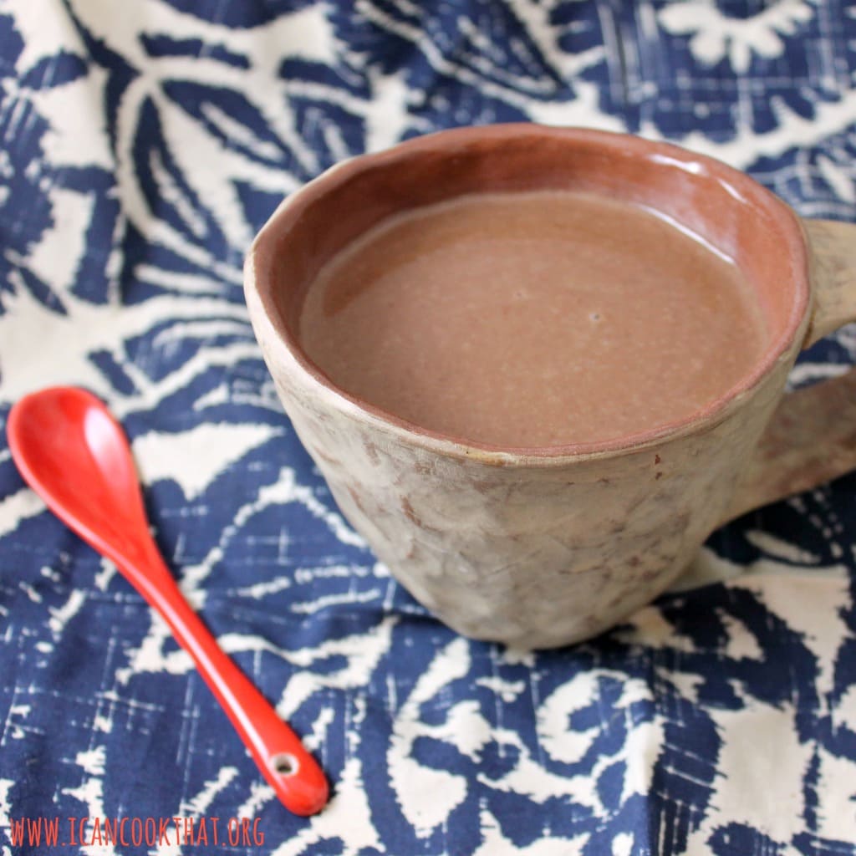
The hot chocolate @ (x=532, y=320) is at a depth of 12.1 inches.
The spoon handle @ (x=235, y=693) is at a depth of 12.6 inches.
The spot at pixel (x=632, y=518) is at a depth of 11.1 inches.
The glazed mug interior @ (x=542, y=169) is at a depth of 13.0 inches.
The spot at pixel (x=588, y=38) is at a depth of 16.3 inches.
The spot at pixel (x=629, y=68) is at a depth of 16.4 inches.
